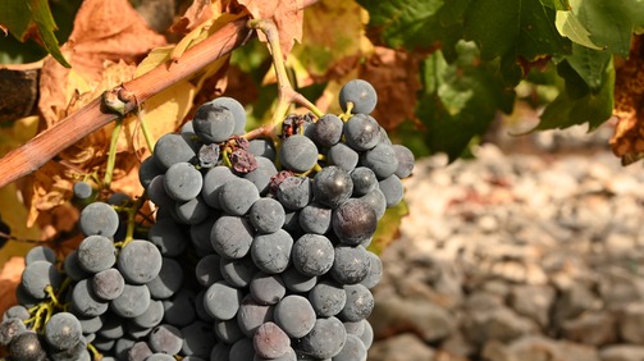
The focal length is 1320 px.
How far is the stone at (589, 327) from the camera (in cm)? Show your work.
Endpoints: (561, 328), (616, 328)
Physical size ≈ 6.4 cm
Size in the image = 616 - 561 = 55 px
Distance from the camera = focal length × physical size / size in the image = 1320 × 6.4 / 55 = 153.6 cm
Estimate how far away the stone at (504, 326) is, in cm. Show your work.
Endpoints: (463, 331), (533, 321)
Physical size ≈ 8.0 cm
Size in the image = √((533 - 463)² + (331 - 321)²) = 71 px
Distance from the camera = focal length × physical size / size in the image = 1320 × 8.0 / 71 = 148.7 cm
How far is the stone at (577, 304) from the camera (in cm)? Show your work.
Endpoints: (553, 320), (601, 301)
Physical size ≈ 6.5 cm
Size in the image = √((601 - 553)² + (320 - 301)²) = 52 px
Distance from the camera = focal length × physical size / size in the image = 1320 × 6.5 / 52 = 165.0 cm
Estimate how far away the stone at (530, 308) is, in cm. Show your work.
Endpoints: (509, 298), (555, 298)
Physical size ≈ 5.7 cm
Size in the image = 555 - 509 = 46 px
Distance from the camera = focal length × physical size / size in the image = 1320 × 5.7 / 46 = 163.6 cm
